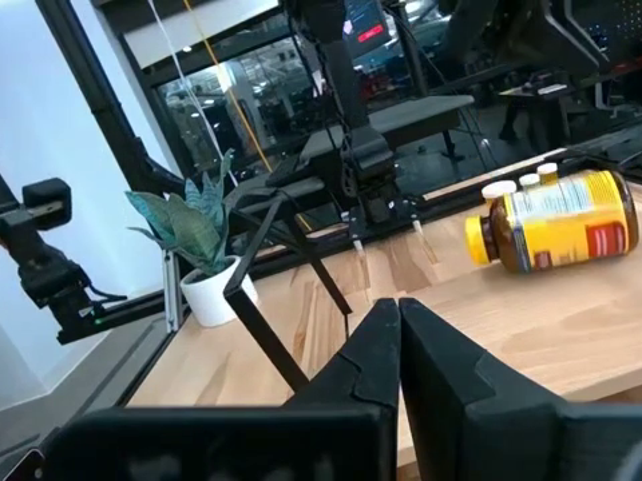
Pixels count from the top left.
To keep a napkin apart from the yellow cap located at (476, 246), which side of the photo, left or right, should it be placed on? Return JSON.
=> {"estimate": "left"}
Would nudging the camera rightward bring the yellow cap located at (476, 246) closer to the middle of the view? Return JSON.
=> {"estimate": "yes"}
